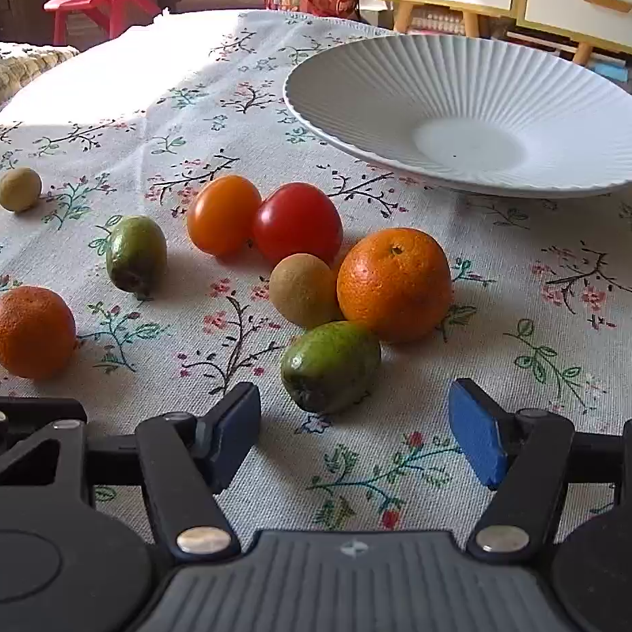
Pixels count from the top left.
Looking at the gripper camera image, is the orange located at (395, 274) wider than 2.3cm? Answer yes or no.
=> yes
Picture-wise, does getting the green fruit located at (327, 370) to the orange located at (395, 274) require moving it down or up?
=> up
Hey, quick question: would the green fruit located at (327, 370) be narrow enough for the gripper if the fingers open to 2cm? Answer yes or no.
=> no
